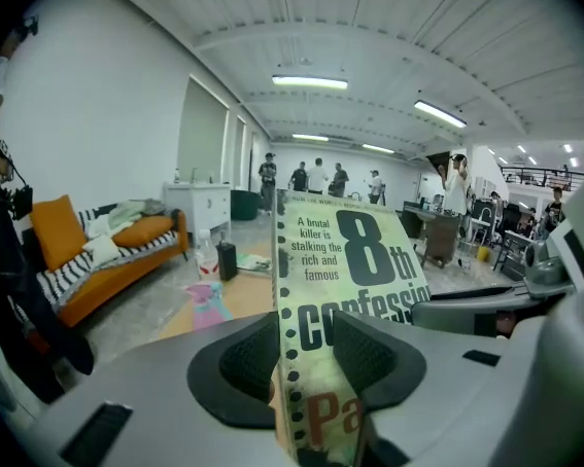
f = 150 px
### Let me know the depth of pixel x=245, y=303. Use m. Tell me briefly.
Around 0.45m.

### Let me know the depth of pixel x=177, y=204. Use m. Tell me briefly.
Around 1.73m.

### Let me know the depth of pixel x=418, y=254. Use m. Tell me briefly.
Around 2.04m.

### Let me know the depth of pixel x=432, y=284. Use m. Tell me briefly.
Around 1.27m.

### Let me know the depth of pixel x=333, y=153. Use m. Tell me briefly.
Around 5.32m.

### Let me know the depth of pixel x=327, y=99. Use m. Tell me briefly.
Around 2.72m.

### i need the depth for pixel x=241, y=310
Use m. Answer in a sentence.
The camera is 0.42m from pixel x=241, y=310.

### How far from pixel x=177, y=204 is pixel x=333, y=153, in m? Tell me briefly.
Best guess: 5.33m.

